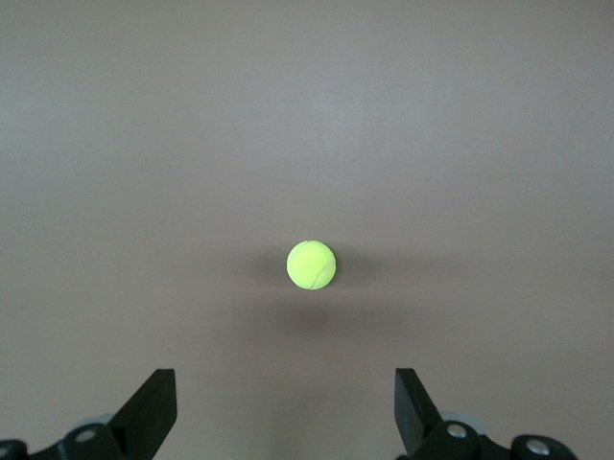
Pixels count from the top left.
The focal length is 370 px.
Depth estimate for the spot at pixel (x=200, y=271), please. Use a full sentence.
The estimated depth of the spot at pixel (x=200, y=271) from the camera is 0.547 meters.
Is it the case that the spot at pixel (x=153, y=413) lies farther from the camera than the spot at pixel (x=62, y=75)? Write 1 for yes and 0 for no.
0
hey which is further back, the spot at pixel (x=145, y=390) or the spot at pixel (x=382, y=82)
Use a full sentence.
When the spot at pixel (x=145, y=390) and the spot at pixel (x=382, y=82) are compared by camera distance, the farther is the spot at pixel (x=382, y=82).
Measure the spot at pixel (x=145, y=390) to the spot at pixel (x=389, y=142), straight line. Use a full sentence.
The real-world distance between the spot at pixel (x=145, y=390) and the spot at pixel (x=389, y=142) is approximately 0.438 meters.
Depth to the spot at pixel (x=502, y=266), please. Use a full sentence.
The depth at the spot at pixel (x=502, y=266) is 0.510 meters.
